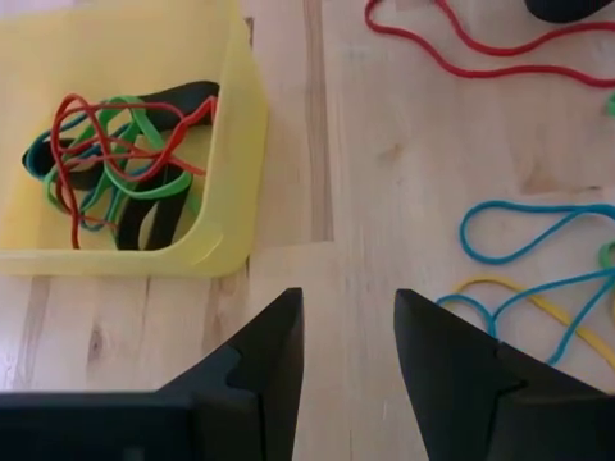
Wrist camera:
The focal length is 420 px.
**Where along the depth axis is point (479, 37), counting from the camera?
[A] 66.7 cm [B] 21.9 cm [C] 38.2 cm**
B

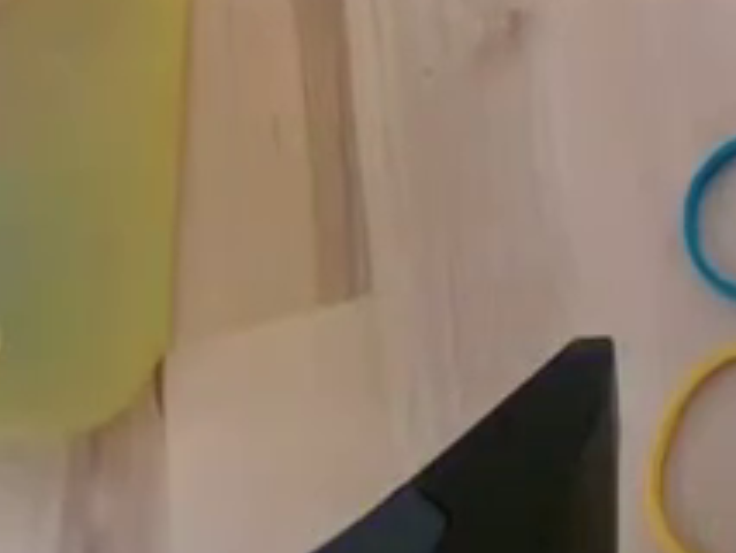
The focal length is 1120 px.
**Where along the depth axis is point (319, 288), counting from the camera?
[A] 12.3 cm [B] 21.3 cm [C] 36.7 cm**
B

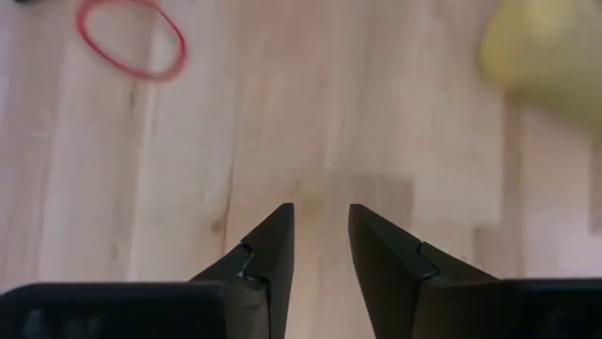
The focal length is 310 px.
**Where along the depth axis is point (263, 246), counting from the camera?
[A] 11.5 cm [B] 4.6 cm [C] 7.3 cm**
C

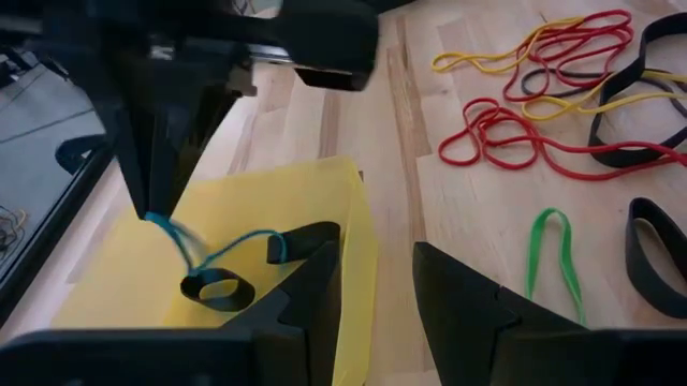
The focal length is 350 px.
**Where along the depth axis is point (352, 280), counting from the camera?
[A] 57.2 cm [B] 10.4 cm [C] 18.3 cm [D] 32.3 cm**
C

